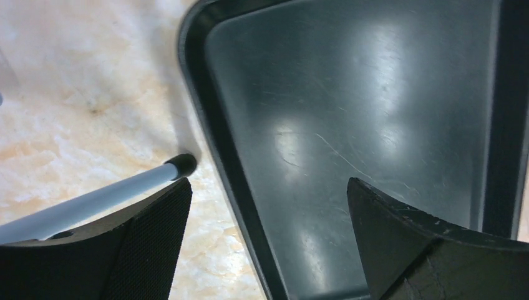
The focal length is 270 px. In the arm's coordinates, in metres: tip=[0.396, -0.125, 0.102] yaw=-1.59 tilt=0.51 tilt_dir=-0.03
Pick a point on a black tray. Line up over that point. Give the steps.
Black tray: at (368, 90)
Where the gripper would land: (268, 138)
Error right in the picture ≈ 0.079 m
Error up in the picture ≈ 0.041 m
Picture right, in the arm's axes = (cos(yaw), sin(yaw)) = (cos(-1.59), sin(-1.59)) = (-0.019, -1.000)
Picture up, in the arm's axes = (-sin(yaw), cos(yaw)) = (1.000, -0.019)
Move = error right × picture right + error up × picture up = 0.079 × (-0.019, -1.000) + 0.041 × (1.000, -0.019) = (0.039, -0.080) m
New position = tip + move = (0.396, -0.125) + (0.039, -0.080) = (0.435, -0.205) m
Length of the move = √(0.039² + (-0.080)²) = 0.089 m
Lined up already (within 0.02 m)? 0.089 ≥ 0.02, so no
